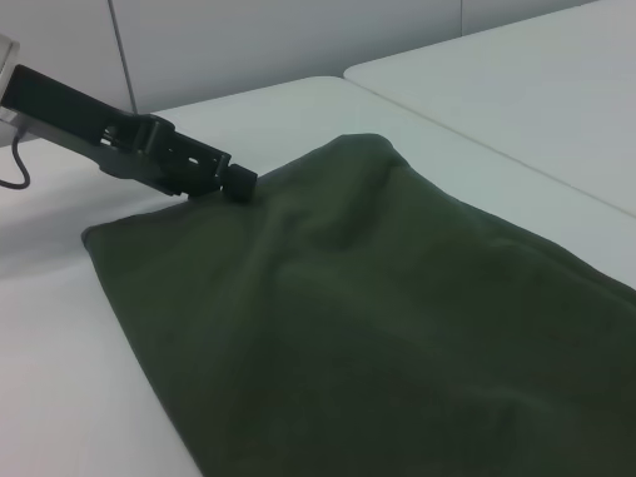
depth of the spot at (179,296)
Answer in inches. Answer in a sentence. -> It's 17 inches away.
Say the depth of the spot at (431,368). Answer in inches. Tell me briefly. -> Somewhere near 14 inches.
I'd like to know which is nearer the camera: the spot at (490,160) or the spot at (36,50). Tell me briefly. -> The spot at (490,160).
Work out how far the spot at (426,261) is from the camera's viewpoint. Answer in inches. Tell me briefly. -> 17 inches.
Distance from camera to the spot at (135,392): does it exceed 30 inches? (Y/N) -> N.
What's the camera depth reading for the spot at (322,132)? Answer in inches. Tell me briefly. -> Close to 26 inches.
From the spot at (426,261), how far is the spot at (322,132)? Answer in inches. Tell me briefly. -> Straight line: 10 inches.
